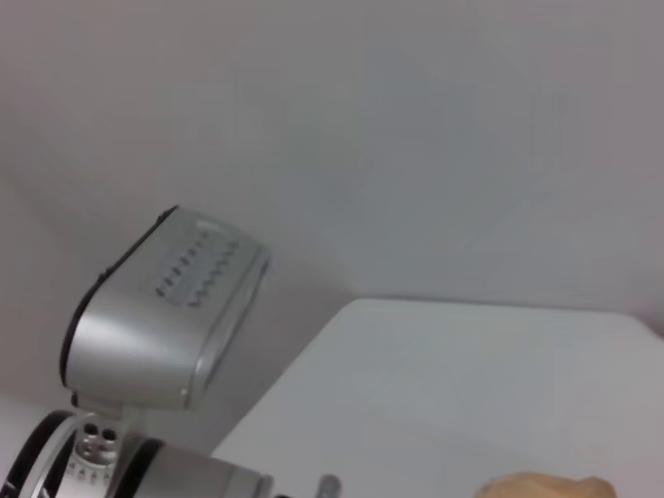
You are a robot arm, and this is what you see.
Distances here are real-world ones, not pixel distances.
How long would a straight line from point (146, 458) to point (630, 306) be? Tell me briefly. The distance is about 15.6 inches.
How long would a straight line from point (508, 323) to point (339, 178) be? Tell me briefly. The distance is about 7.6 inches.
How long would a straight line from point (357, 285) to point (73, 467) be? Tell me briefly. The distance is about 23.1 inches.
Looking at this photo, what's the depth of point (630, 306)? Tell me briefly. Point (630, 306) sits about 22.0 inches away.
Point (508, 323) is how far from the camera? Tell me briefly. Point (508, 323) sits about 25.8 inches away.
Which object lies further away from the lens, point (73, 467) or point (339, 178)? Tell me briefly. Point (339, 178) is further away.
